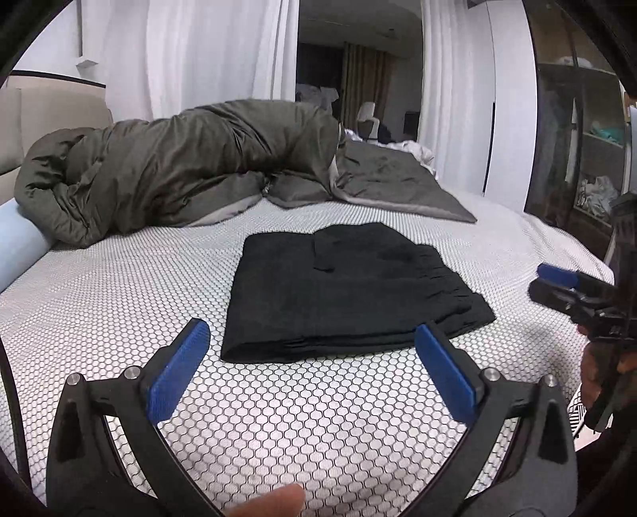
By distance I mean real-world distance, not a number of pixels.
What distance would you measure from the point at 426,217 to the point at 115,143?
1.056 metres

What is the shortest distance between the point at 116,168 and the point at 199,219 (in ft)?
0.992

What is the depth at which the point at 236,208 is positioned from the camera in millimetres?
693

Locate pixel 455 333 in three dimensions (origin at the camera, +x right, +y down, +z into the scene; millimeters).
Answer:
(202, 112, 299)

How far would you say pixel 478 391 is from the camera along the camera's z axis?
0.062m

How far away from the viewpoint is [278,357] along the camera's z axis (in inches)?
10.50

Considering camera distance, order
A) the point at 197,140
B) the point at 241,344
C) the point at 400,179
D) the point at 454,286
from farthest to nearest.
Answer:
the point at 400,179, the point at 197,140, the point at 454,286, the point at 241,344

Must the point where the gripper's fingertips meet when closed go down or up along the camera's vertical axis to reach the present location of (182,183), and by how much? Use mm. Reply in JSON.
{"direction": "up", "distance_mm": 238}

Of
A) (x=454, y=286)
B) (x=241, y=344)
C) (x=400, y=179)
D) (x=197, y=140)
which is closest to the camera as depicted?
(x=241, y=344)

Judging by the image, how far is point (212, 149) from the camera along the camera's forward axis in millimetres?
671

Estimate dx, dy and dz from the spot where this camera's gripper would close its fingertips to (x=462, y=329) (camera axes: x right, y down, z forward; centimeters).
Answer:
(21.8, 7.4, 17.2)

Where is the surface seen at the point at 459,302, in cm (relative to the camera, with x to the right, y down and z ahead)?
(21.9, 7.2, 32.0)

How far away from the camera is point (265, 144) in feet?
2.697

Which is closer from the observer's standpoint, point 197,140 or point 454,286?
point 454,286

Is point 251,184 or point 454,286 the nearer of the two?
point 454,286

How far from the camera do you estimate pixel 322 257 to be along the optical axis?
40.7 cm

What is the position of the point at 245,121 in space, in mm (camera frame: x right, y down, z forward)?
(-252, -494, 795)

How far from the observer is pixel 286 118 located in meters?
0.851

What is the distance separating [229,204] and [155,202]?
0.723 feet

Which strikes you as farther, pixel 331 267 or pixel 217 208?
pixel 217 208

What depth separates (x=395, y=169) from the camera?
1082mm

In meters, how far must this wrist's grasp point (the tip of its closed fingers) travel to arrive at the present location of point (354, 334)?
0.152

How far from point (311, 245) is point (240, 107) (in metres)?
0.722

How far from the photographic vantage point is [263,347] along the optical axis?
0.252 metres

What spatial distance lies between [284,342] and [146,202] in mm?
581

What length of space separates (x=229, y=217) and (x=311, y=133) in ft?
1.521

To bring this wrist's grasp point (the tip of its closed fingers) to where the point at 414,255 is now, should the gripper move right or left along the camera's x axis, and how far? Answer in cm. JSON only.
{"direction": "right", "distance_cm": 18.1}
